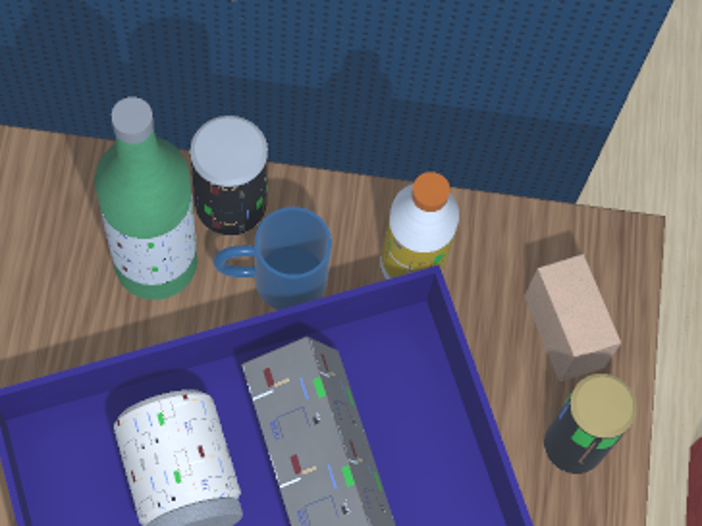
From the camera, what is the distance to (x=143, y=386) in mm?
1409

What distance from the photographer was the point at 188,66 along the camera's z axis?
1.934m

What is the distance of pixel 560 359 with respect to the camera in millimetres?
1409

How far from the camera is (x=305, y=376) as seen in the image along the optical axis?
1.330 m

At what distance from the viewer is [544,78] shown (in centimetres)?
185.2

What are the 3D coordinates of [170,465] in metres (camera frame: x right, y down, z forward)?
(-0.146, 0.164, 1.298)

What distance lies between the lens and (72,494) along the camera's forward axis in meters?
1.371

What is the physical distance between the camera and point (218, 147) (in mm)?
1363

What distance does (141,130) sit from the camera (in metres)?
1.169

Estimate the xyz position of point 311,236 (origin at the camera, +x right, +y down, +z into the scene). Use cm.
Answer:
(-3.5, -2.4, 142.3)

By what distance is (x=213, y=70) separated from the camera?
76.21 inches
